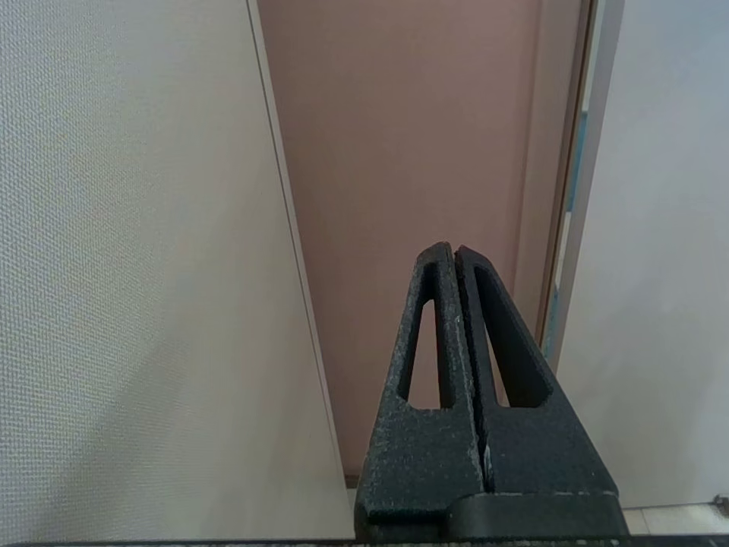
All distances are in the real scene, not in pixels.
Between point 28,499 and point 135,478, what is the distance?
6.5cm

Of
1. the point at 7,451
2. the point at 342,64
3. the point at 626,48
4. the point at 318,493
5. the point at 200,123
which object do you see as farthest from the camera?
the point at 318,493

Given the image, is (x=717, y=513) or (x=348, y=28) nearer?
(x=348, y=28)

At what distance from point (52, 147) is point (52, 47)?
37 millimetres

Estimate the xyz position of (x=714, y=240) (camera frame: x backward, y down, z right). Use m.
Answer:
(-0.472, -0.034, 0.359)

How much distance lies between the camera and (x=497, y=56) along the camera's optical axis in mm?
480

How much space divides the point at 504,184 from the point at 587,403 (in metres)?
0.31

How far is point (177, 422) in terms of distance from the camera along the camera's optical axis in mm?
279

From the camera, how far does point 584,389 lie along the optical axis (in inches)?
23.49

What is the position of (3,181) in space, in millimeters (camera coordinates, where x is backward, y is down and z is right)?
(-171, -30, -117)

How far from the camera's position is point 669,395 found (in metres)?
0.59

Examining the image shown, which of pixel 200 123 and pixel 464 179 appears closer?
pixel 200 123

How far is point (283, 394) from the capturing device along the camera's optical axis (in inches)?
18.97

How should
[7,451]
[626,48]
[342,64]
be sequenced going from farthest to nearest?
[342,64], [626,48], [7,451]

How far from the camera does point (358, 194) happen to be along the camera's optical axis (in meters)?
0.57

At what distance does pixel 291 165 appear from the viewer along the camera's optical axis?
22.33 inches

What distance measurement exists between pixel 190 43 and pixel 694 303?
1.779 ft

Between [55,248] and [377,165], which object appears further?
[377,165]

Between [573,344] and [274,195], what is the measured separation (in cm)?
37.6

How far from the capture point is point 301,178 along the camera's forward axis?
573mm

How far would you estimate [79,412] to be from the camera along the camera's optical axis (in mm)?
204

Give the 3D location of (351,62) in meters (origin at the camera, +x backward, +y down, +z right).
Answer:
(-0.498, -0.211, -0.012)

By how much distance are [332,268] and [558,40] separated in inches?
14.02
